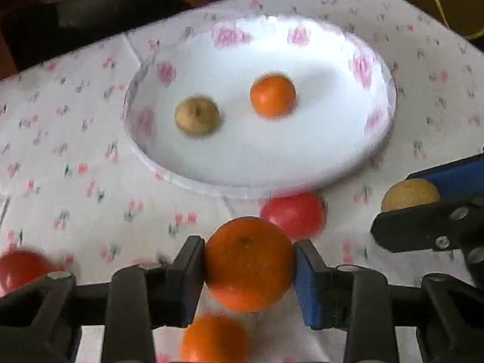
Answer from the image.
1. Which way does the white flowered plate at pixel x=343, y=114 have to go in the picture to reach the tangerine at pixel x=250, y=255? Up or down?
down
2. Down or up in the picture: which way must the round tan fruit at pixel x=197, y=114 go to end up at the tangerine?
down
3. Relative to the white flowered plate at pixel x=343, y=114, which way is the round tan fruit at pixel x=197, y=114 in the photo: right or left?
left
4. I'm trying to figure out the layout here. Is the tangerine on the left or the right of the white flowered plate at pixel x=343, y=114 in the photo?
left
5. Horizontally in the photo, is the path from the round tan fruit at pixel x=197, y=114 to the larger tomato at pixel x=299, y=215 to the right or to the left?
right
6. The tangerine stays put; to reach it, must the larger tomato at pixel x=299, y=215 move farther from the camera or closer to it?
closer
